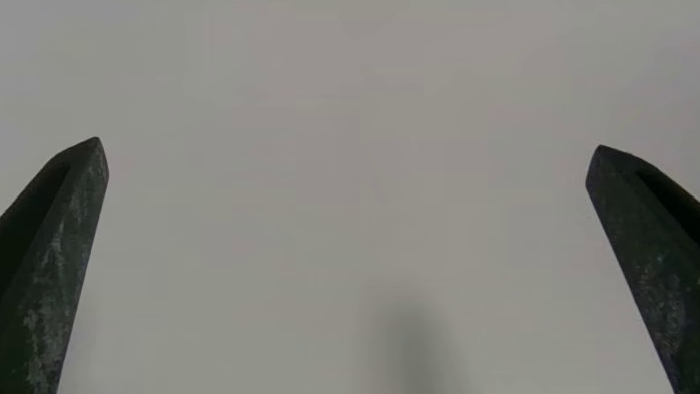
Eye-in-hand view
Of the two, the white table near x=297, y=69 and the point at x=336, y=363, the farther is the white table near x=297, y=69.
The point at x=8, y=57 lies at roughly 30.1 cm from the camera.
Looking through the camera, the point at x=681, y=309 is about 9.8 cm away.
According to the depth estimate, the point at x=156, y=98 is 26.8 cm from the camera.
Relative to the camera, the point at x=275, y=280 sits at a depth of 20.4 cm.
